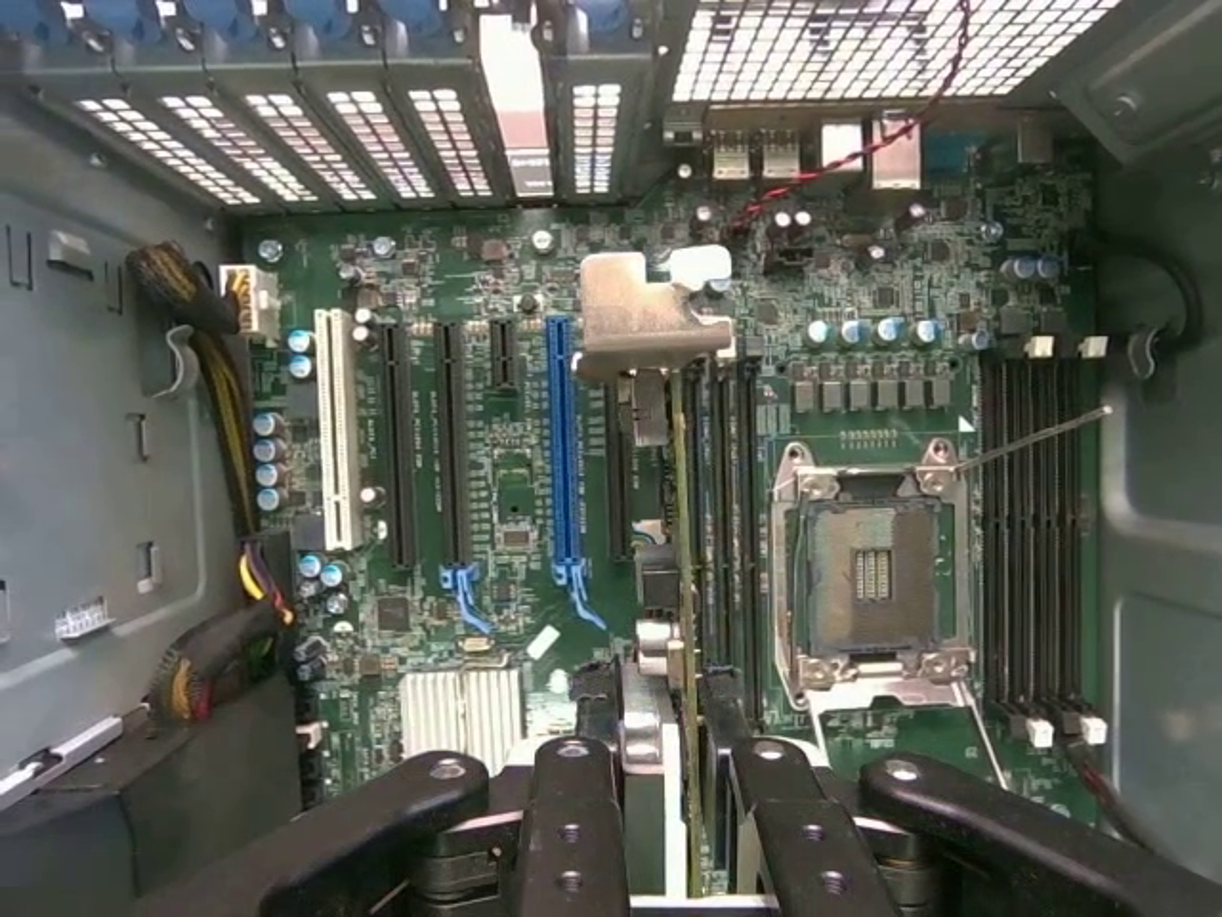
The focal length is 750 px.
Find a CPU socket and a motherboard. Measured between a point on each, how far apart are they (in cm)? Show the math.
CPU socket: pixel (871, 574), depth ≈ 28.6 cm
Motherboard: pixel (478, 478), depth ≈ 28.2 cm
Offset in the image plane ≈ 15.4 cm
Depth offset = 28.6 - 28.2 = 0.4 cm
Straight-line distance = sqrt(offset in the image plane^2 + depth offset^2) = sqrt(15.4^2 + 0.4^2) = 15.4 cm
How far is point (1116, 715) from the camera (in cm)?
28.7
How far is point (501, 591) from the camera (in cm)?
28.2
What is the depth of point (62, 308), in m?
0.19
